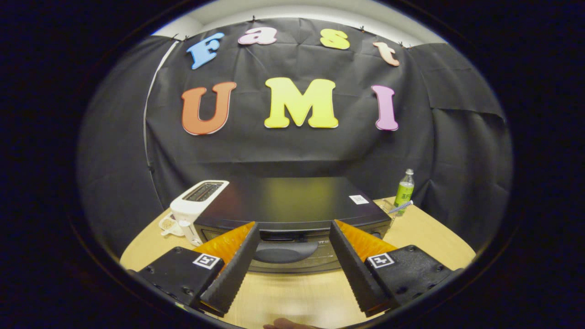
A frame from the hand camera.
Q1. Find the depth of the black toaster oven located at x=288, y=201.
A1. About 10.6 in

Q2. Along the viewing direction, how far away is the point at x=181, y=180?
A2. About 23.3 in

Q3. Say how far the point at x=388, y=165 is from the black toaster oven located at x=288, y=201.
A3. About 26.8 in

